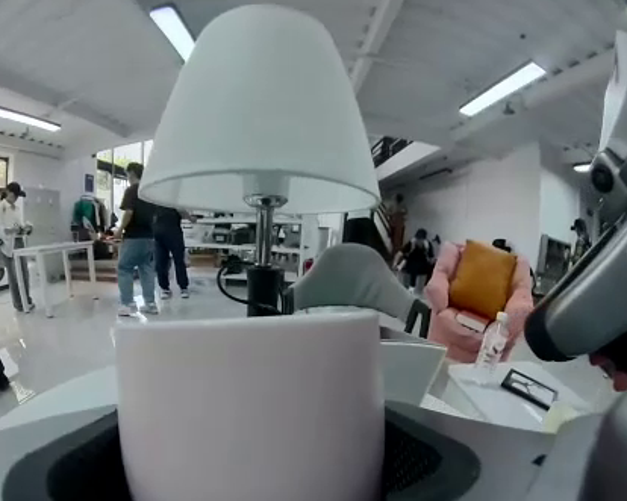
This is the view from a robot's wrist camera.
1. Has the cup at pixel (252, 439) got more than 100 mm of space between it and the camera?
no
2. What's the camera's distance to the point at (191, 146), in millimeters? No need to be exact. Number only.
112
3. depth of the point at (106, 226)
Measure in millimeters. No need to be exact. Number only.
3973
